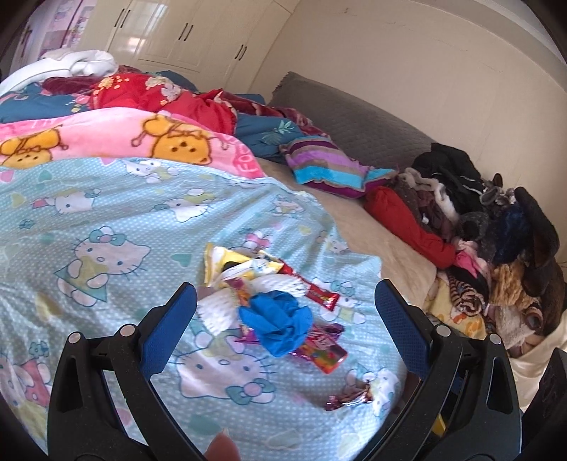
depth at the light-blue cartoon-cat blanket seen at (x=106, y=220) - 22.8 cm
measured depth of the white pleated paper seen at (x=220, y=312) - 20.2 cm
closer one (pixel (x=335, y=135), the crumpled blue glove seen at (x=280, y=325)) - the crumpled blue glove seen at (x=280, y=325)
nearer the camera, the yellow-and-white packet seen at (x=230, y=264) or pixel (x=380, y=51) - the yellow-and-white packet seen at (x=230, y=264)
